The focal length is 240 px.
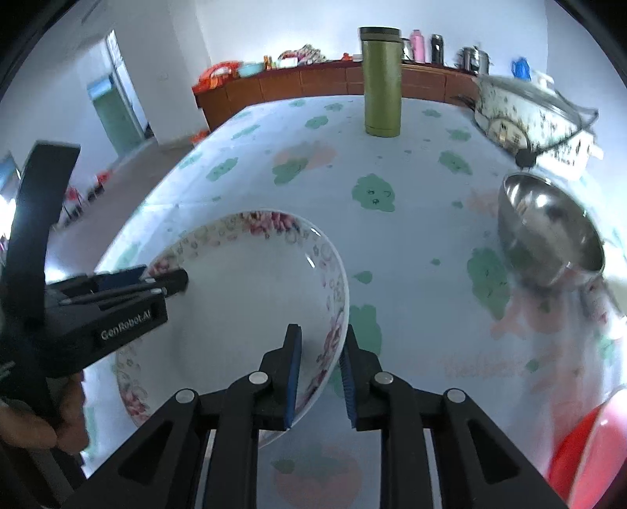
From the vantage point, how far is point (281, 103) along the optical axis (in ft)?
1.760

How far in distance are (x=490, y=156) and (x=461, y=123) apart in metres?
0.148

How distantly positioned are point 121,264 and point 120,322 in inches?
9.56

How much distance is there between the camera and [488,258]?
17.7cm

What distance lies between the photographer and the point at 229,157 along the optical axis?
0.356 metres

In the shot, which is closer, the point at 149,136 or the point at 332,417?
the point at 332,417

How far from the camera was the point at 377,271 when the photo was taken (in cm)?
18.7

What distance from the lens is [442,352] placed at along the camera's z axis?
14.1cm

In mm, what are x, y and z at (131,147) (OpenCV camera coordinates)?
(-4371, -2892, 3885)

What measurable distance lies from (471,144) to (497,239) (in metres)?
0.227

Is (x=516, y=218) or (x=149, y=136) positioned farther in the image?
(x=149, y=136)

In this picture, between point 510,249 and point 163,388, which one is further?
point 510,249

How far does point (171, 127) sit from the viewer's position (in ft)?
8.581

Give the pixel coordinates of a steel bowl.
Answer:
(549, 231)

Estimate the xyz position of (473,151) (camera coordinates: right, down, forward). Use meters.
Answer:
(0.248, -0.187, 0.287)

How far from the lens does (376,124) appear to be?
31.7 cm

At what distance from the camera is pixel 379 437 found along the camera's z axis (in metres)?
0.117

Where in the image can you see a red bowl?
(588, 450)

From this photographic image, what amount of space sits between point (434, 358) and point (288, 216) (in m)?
0.139
